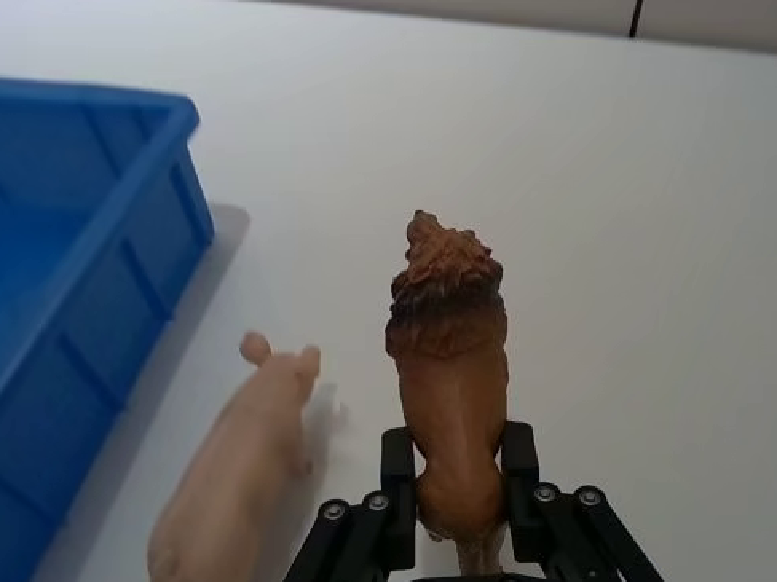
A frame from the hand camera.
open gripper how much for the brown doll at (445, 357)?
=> 29 mm
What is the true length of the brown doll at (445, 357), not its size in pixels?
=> 80 mm
